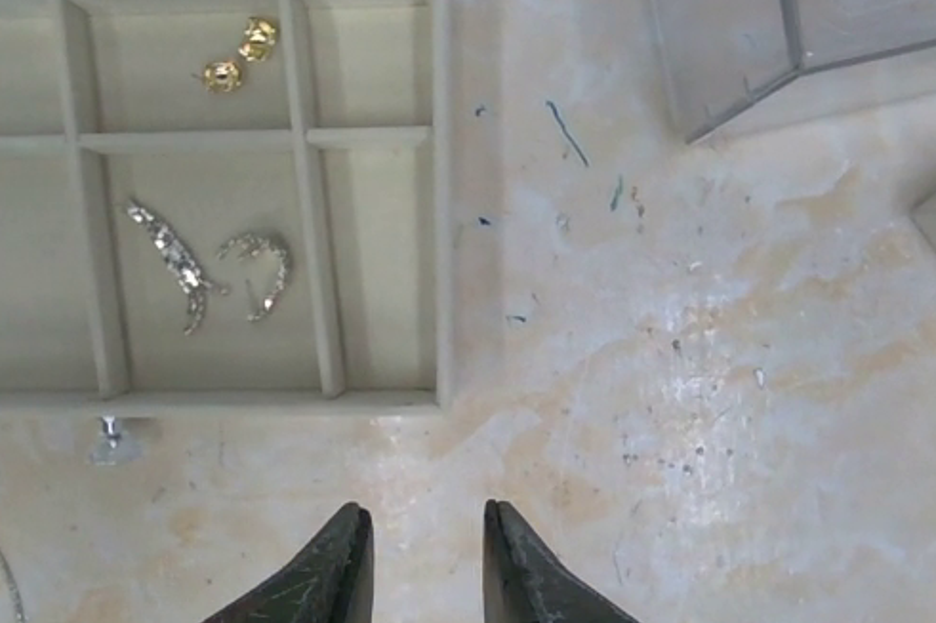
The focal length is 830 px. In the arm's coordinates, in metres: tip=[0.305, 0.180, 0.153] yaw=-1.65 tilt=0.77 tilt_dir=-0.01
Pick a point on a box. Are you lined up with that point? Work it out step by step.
Box: at (439, 191)
Spot straight below the gripper: (459, 426)
Gap right in the image: about -0.005 m
Gap up in the image: about 0.075 m
Image right, in the arm's axes = (cos(yaw), sin(yaw)) = (cos(-1.65), sin(-1.65)) = (-0.079, -0.997)
Image up, in the arm's axes = (-sin(yaw), cos(yaw)) = (0.997, -0.079)
Move = gap right * image right + gap up * image up = -0.005 * (-0.079, -0.997) + 0.075 * (0.997, -0.079) = (0.075, -0.001) m
New position = tip + move = (0.305, 0.180) + (0.075, -0.001) = (0.380, 0.179) m
Distance to move = sqrt(0.075^2 + (-0.001)^2) = 0.075 m
Lined up (within 0.02 m)? 0.075 >= 0.02, so no
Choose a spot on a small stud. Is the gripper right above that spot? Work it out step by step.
Small stud: at (117, 442)
Spot straight below the gripper: (459, 426)
Gap right in the image: about -0.113 m
Gap up in the image: about -0.005 m
Image right, in the arm's axes = (cos(yaw), sin(yaw)) = (cos(-1.65), sin(-1.65)) = (-0.079, -0.997)
Image up, in the arm's axes = (-sin(yaw), cos(yaw)) = (0.997, -0.079)
Move = gap right * image right + gap up * image up = -0.113 * (-0.079, -0.997) + (-0.005) * (0.997, -0.079) = (0.004, 0.113) m
New position = tip + move = (0.305, 0.180) + (0.004, 0.113) = (0.309, 0.293) m
Distance to move = sqrt(0.004^2 + 0.113^2) = 0.113 m
Lined up (within 0.02 m)? 0.113 >= 0.02, so no
